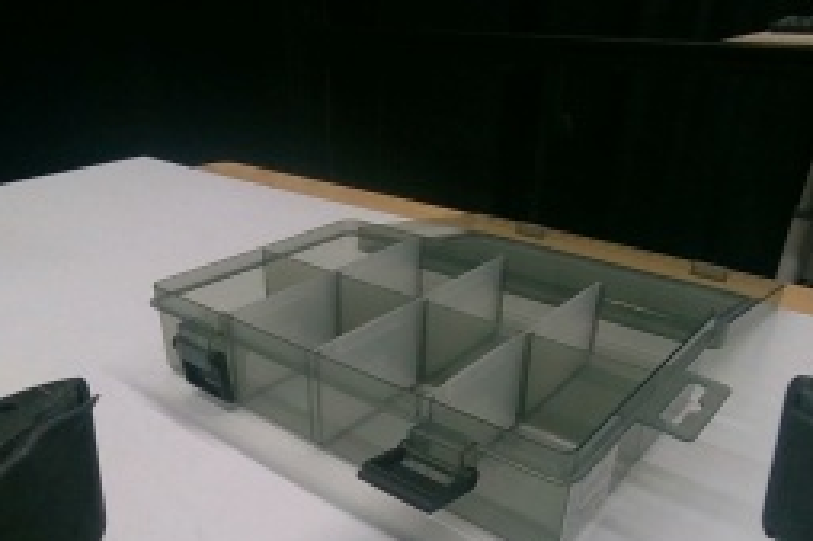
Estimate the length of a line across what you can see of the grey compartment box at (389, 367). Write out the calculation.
Actual size ≈ 21.1 cm
Edges: (161, 316), (692, 435)
Size in the image = √((692 − 161)² + (435 − 316)²) = 544 px
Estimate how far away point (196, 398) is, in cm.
29.7
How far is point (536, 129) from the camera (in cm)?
153.3
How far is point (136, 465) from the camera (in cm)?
25.5
